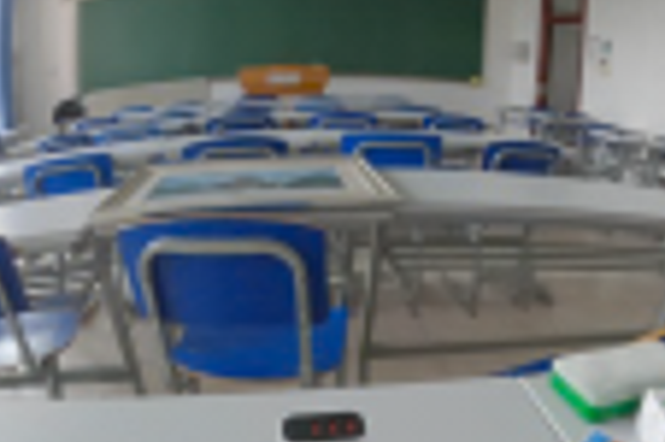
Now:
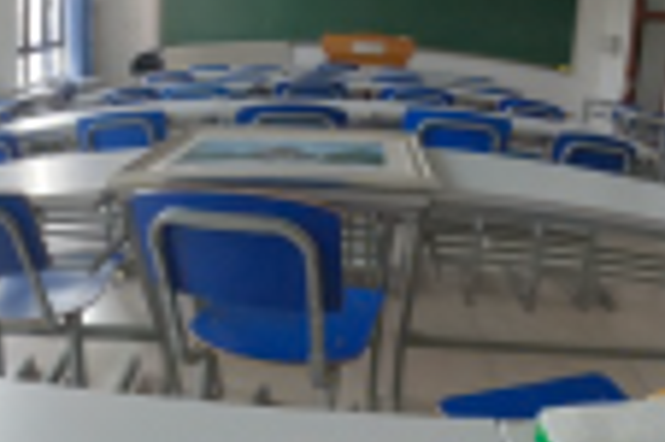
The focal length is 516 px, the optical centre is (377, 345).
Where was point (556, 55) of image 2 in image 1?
[467, 68]
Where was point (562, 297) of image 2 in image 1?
[501, 299]
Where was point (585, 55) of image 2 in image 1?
[496, 65]
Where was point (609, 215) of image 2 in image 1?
[552, 211]
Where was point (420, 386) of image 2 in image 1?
hidden
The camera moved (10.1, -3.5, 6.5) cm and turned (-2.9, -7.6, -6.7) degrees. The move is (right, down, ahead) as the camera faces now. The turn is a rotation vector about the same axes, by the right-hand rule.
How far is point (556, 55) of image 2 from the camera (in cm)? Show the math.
Same point in image 1: (467, 68)
Lens distortion: too large to triangulate
Estimated depth ~ 589.7 cm
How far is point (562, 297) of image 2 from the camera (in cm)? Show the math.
Same point in image 1: (501, 299)
Lens distortion: too large to triangulate
Estimated depth ~ 232.5 cm
